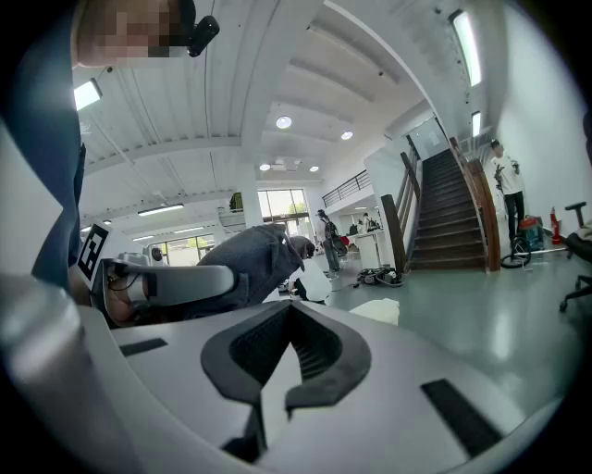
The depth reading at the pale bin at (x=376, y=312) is 0.64 metres.
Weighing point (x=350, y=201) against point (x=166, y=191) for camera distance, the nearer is point (x=166, y=191).
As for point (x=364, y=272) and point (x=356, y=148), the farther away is point (x=356, y=148).
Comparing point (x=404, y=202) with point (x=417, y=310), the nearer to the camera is point (x=417, y=310).
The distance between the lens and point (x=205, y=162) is 2.12 metres.
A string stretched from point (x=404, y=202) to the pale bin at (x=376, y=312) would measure 2.71 metres.
